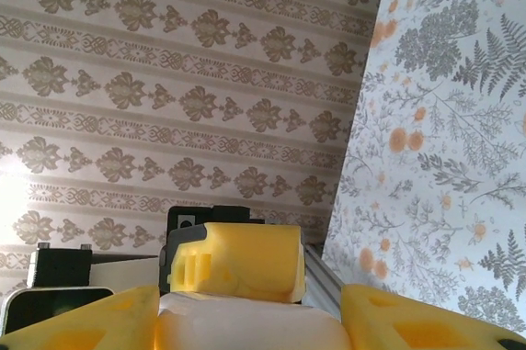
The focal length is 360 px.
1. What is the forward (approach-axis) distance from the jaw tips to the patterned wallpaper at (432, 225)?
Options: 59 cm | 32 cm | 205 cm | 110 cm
32 cm
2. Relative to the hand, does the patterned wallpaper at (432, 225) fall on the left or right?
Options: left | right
right
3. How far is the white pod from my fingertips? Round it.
2 cm.
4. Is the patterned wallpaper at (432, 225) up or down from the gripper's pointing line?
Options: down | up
down
